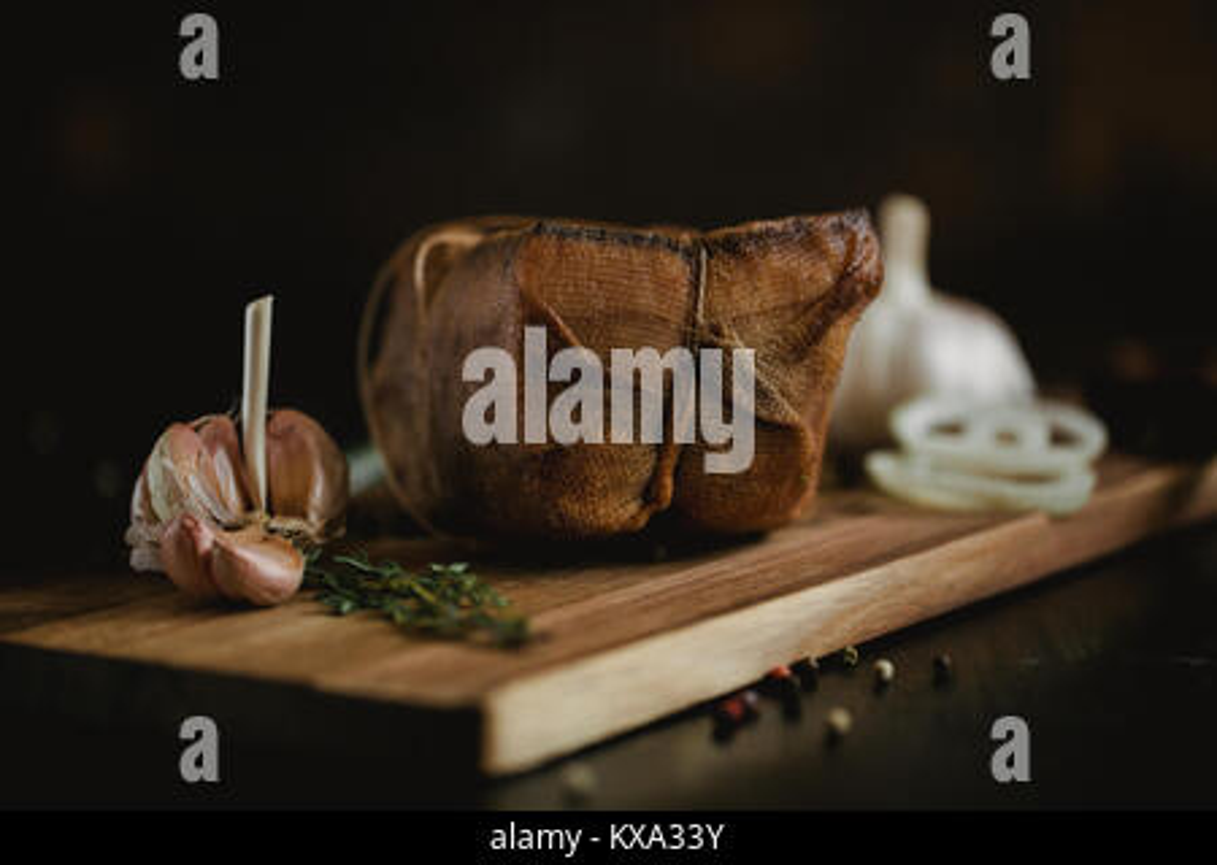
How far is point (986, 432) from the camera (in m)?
0.663
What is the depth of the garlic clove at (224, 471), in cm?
54.1
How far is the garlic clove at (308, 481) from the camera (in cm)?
55.5
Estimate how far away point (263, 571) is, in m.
0.505
